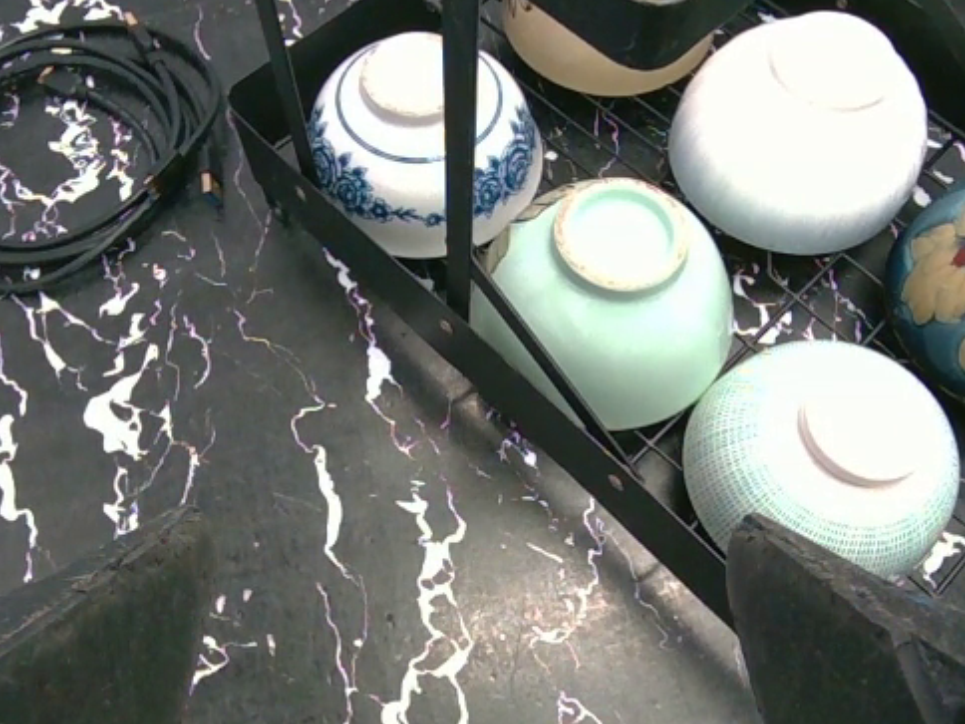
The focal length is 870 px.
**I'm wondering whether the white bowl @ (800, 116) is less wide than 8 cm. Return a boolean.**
False

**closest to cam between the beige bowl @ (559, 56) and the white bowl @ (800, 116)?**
white bowl

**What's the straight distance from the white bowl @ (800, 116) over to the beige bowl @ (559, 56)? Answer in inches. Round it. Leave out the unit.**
5

